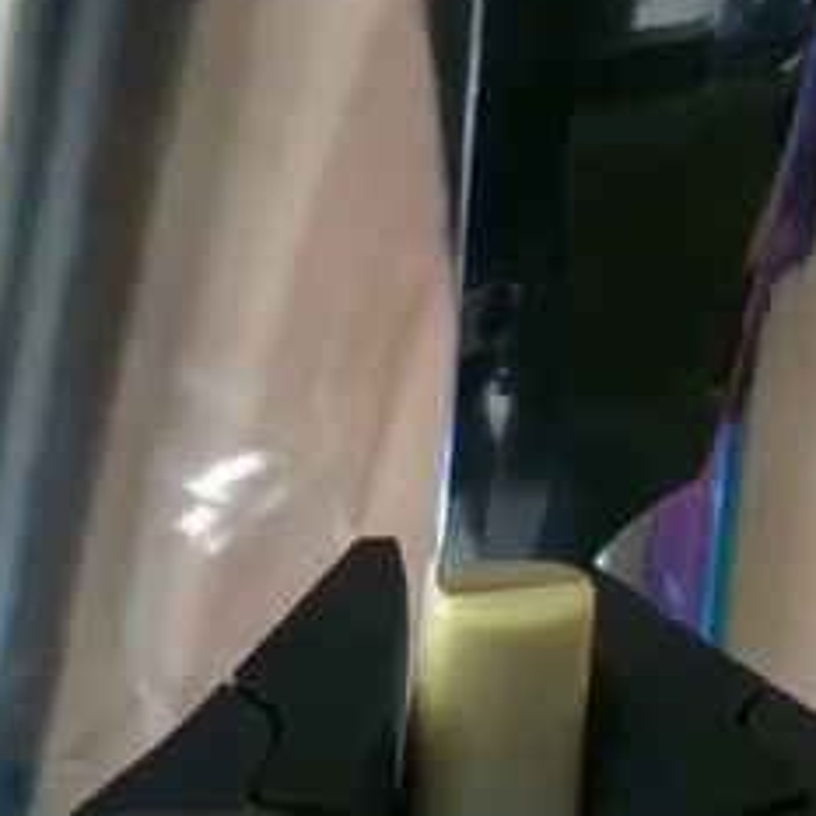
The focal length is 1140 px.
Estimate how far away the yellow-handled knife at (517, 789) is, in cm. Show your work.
Physical span ≈ 1.2 cm
Opposite edges: (412, 783), (580, 793)
Span in pixels = sqrt((580 - 412)^2 + (793 - 783)^2) = 168 px
Distance = focal length * physical span / span in pixels = 1140 * 1.2 / 168 = 8.1 cm
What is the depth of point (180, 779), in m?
0.06
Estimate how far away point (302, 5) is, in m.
0.16
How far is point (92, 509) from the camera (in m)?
0.21
